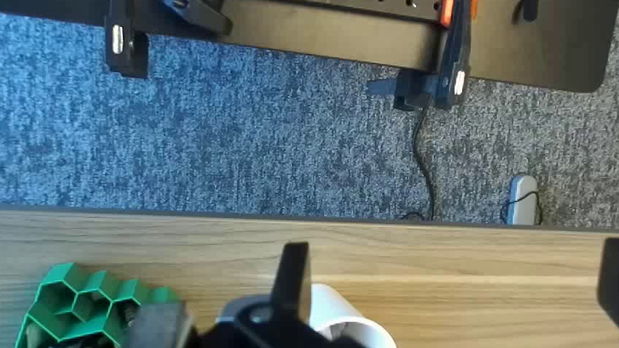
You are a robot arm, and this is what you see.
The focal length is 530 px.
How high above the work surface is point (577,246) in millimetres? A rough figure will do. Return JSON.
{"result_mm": 0}
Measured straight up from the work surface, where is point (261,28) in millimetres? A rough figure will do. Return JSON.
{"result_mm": 16}
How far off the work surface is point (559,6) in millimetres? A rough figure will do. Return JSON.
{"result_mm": 18}
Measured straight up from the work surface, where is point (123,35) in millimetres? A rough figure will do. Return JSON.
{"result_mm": 17}
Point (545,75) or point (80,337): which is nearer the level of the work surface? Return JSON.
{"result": "point (545,75)"}
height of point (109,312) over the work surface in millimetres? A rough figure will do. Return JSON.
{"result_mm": 40}
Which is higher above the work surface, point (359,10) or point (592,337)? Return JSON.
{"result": "point (359,10)"}
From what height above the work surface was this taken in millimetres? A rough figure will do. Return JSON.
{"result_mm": 463}
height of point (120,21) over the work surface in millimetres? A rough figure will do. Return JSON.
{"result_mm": 21}
